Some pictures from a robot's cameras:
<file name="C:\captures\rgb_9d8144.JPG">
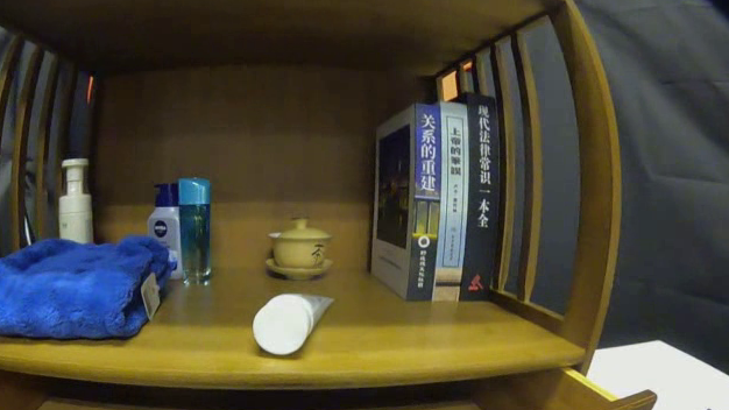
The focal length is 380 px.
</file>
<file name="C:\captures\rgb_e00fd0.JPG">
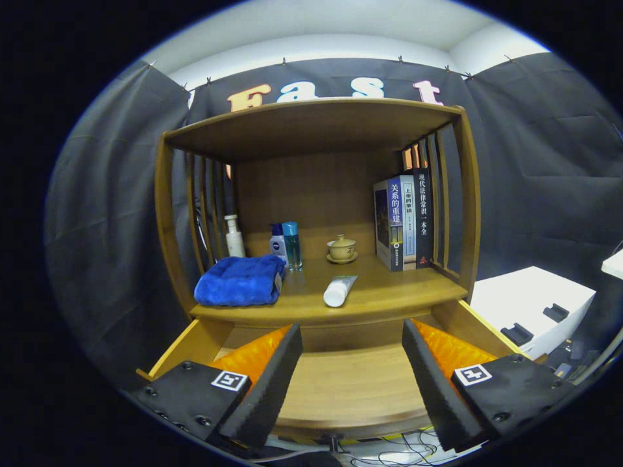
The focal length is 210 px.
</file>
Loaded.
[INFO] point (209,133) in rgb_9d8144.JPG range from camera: 21.7 inches.
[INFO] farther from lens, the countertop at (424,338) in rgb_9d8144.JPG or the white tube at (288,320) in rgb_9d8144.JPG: The countertop.
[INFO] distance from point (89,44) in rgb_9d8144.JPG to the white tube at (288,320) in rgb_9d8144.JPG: 19.6 inches.
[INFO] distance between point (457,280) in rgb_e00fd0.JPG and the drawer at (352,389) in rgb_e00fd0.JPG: 12.6 inches.
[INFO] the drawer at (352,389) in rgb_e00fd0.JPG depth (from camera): 10.2 inches.
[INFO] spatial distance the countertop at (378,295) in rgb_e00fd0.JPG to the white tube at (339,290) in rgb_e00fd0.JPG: 3.4 inches.
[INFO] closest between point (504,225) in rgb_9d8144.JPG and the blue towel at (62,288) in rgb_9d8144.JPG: The blue towel at (62,288) in rgb_9d8144.JPG.
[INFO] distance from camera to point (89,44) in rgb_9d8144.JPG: 14.9 inches.
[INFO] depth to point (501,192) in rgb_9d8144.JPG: 17.1 inches.
